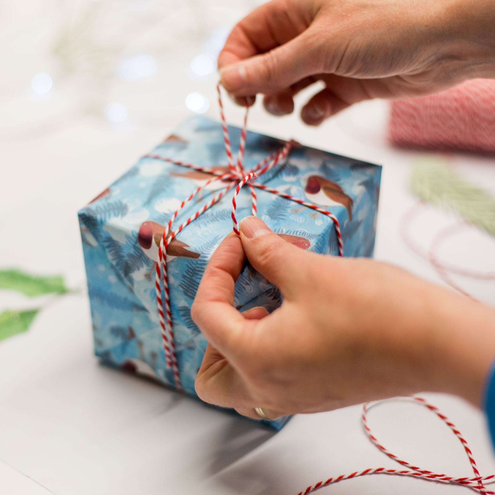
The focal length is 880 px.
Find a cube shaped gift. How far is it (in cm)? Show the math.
Position in the image: (197, 235)
Endpoints: (91, 309), (338, 156)
Size in pixels = √((338 - 91)² + (309 - 156)²) = 291 px
Real size ≈ 17.5 cm
Distance from the camera = focal length × real size / size in pixels = 880 × 17.5 / 291 = 52.9 cm
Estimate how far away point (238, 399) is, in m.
0.456
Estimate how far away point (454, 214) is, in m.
0.666
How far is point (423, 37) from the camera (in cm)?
55.1
